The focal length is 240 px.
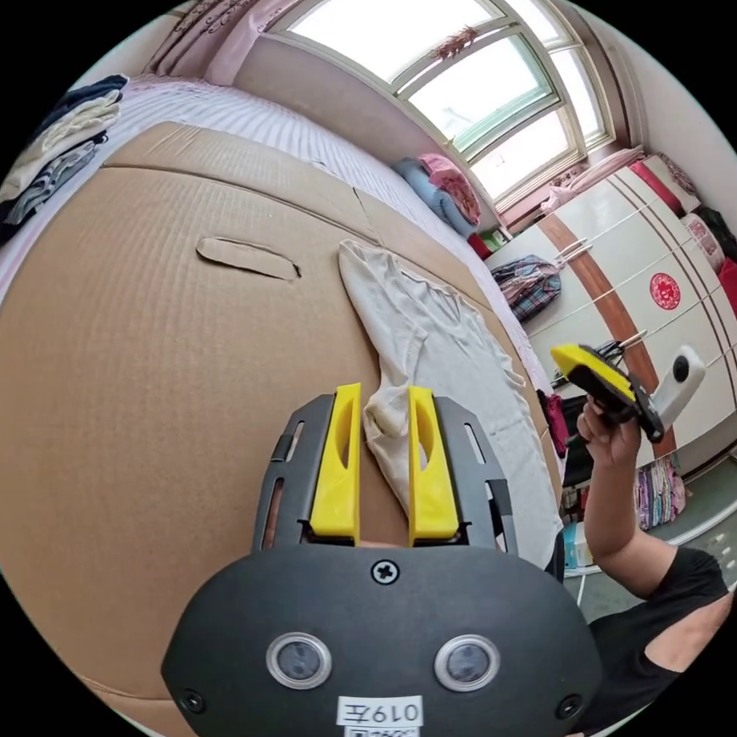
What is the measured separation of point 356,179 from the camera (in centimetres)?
80.5

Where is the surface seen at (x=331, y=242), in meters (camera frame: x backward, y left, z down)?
(-0.391, 0.066, -0.222)

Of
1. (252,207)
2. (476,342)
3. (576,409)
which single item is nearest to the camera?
(252,207)

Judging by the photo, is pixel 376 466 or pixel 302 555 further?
pixel 376 466

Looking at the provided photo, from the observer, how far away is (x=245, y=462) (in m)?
0.154

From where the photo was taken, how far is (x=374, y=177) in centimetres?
102.7

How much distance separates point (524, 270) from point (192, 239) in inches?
111.27

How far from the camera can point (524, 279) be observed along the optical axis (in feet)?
6.883

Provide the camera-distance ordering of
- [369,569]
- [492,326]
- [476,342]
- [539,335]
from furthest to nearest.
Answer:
[539,335], [492,326], [476,342], [369,569]

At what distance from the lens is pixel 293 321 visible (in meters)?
0.253

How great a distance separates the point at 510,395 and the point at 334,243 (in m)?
0.579

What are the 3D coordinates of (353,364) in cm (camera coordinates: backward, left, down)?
(-28.1, 1.8, -0.5)

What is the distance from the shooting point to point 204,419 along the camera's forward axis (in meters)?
0.150

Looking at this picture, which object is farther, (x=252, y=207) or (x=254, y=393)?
(x=252, y=207)

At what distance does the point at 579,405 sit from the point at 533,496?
2.060m

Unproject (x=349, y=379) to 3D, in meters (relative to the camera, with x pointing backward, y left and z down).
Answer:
(-0.266, 0.021, 0.012)

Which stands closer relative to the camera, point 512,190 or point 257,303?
point 257,303

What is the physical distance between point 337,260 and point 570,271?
2827 mm

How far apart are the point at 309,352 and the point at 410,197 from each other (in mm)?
1540

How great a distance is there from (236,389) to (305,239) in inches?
10.94

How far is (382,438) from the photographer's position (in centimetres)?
22.9

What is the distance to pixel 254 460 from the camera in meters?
0.159

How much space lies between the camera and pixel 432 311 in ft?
1.614
